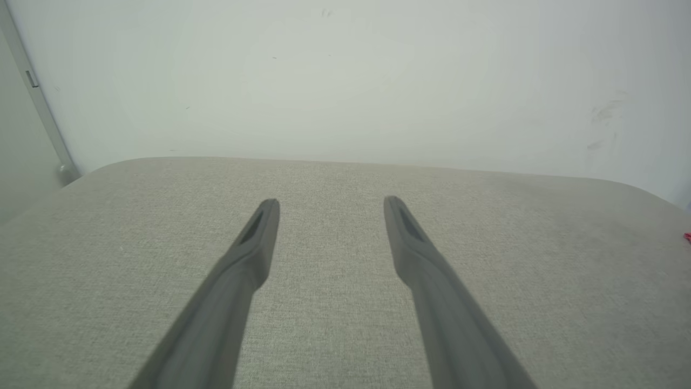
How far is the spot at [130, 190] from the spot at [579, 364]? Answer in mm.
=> The distance is about 538 mm.
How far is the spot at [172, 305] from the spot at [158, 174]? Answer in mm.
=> The distance is about 276 mm.
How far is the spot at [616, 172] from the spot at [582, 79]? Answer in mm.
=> The distance is about 347 mm.
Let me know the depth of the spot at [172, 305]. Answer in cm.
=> About 21.6 cm from the camera.
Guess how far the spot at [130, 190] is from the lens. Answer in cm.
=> Roughly 36.9 cm.
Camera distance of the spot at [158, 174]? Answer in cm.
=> It's 41.5 cm away.
